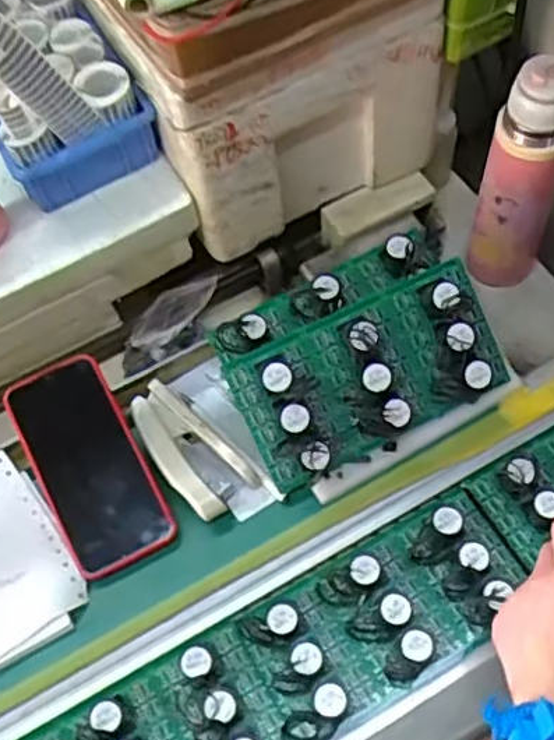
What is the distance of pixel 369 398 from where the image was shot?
1.896 feet

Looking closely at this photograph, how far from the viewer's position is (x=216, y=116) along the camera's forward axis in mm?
624

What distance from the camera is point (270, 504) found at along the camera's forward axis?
587mm

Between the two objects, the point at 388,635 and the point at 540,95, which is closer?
the point at 388,635

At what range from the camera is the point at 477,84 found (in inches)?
32.03

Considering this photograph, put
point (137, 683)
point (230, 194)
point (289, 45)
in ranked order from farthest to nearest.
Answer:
point (230, 194) → point (289, 45) → point (137, 683)

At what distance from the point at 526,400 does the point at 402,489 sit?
126mm

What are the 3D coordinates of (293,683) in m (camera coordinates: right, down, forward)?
(0.012, 0.217, 0.527)

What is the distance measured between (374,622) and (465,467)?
5.53 inches

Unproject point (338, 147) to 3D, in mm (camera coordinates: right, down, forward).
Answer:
(57, -206, 732)

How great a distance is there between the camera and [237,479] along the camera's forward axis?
588mm

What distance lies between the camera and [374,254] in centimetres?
65.2

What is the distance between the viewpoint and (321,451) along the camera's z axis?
0.548 meters

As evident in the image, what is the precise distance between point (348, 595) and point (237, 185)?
35.9 cm

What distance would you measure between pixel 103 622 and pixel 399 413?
0.262 meters

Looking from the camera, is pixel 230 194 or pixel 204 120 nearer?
pixel 204 120

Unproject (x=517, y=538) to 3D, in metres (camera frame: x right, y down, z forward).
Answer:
(0.180, 0.126, 0.576)

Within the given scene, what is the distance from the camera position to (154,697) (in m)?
0.531

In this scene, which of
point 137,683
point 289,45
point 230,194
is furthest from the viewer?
point 230,194

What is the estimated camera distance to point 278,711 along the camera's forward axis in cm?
52.0

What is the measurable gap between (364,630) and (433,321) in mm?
233

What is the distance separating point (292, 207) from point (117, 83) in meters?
0.195

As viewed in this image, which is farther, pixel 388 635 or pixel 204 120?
pixel 204 120
